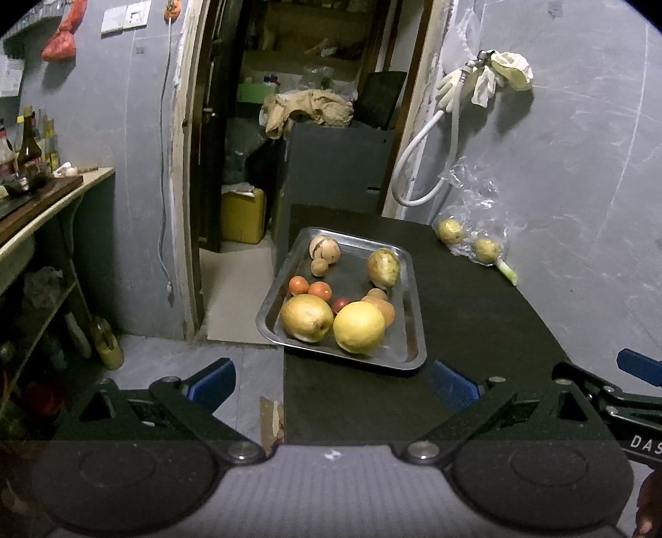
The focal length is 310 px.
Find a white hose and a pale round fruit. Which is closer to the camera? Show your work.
White hose: at (437, 116), depth ~ 73.7 cm
Pale round fruit: at (306, 316), depth ~ 32.1 cm
Comparison: 32.1 < 73.7
Answer: pale round fruit
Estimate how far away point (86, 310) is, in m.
0.91
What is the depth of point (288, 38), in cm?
155.5
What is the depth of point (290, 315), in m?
0.33
